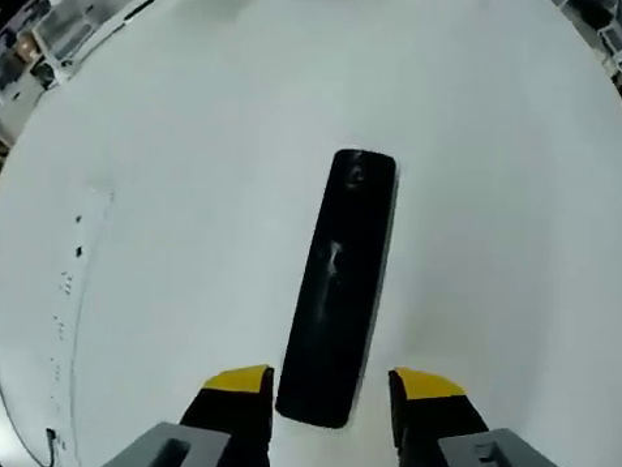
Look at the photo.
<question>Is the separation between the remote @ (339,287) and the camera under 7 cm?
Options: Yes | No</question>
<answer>No</answer>
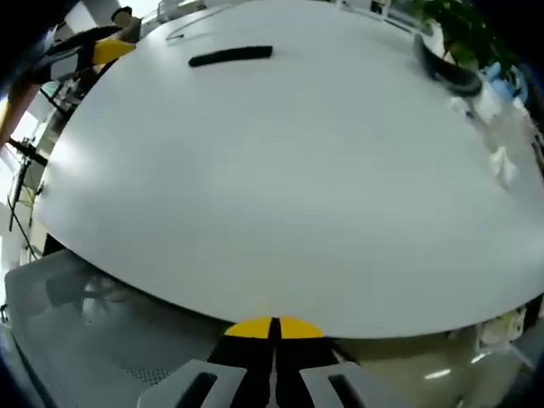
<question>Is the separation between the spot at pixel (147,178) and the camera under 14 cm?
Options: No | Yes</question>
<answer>No</answer>
